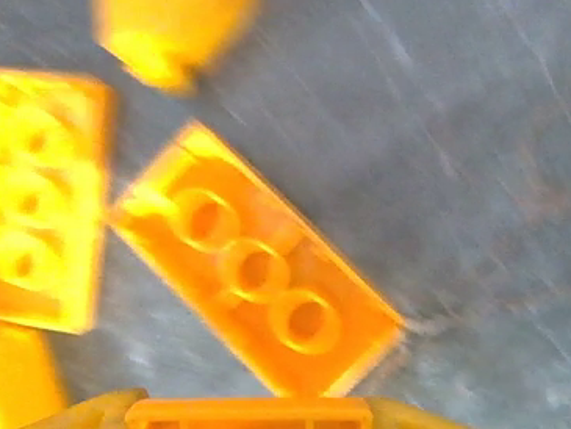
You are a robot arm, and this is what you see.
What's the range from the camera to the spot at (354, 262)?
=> The depth is 15.7 centimetres.
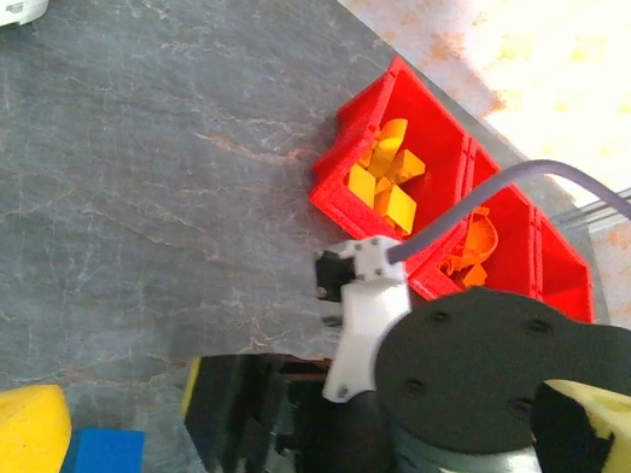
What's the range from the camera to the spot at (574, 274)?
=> The depth is 59.0 centimetres.
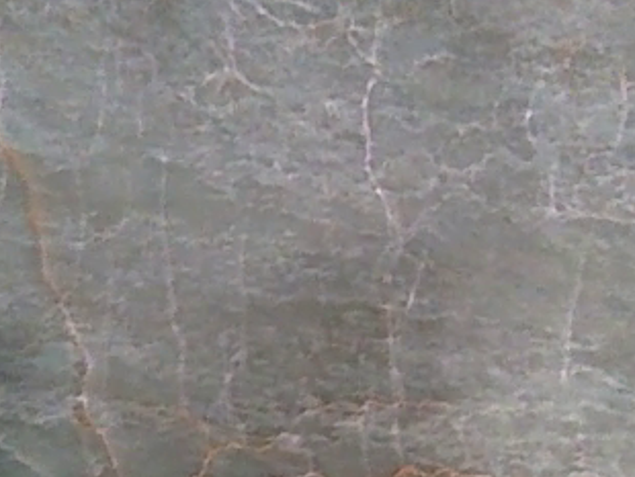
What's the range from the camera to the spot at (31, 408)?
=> The depth is 9.6 centimetres.
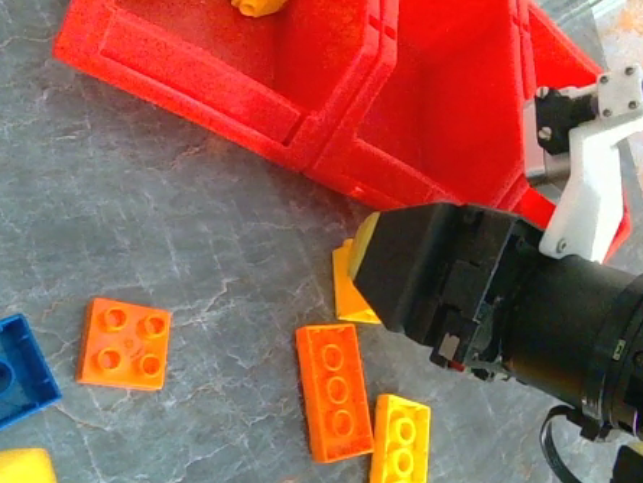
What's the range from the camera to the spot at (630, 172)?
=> The depth is 65.4 centimetres.
